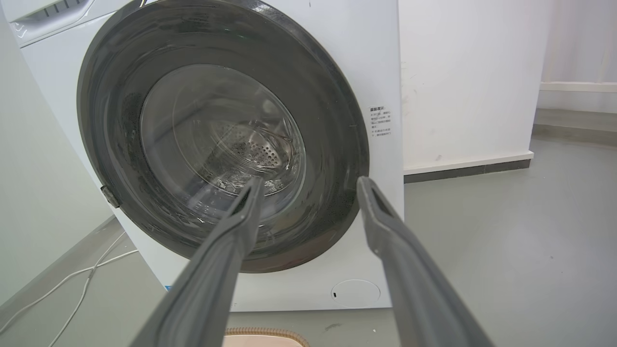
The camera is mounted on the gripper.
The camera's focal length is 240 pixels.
Compute the depth of pixel [279, 44] in camera coordinates.
1) 29.6 centimetres 2) 16.1 centimetres
1
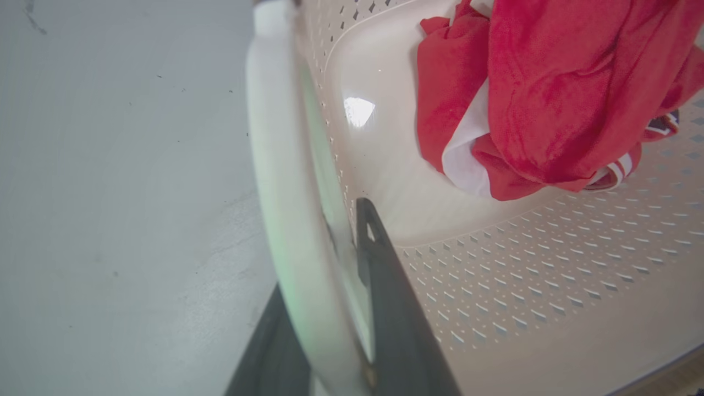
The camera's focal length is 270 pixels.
Compute the depth of the crumpled red-and-white garment near [549, 93] in camera coordinates.
1) 17.2 centimetres 2) 10.2 centimetres
1
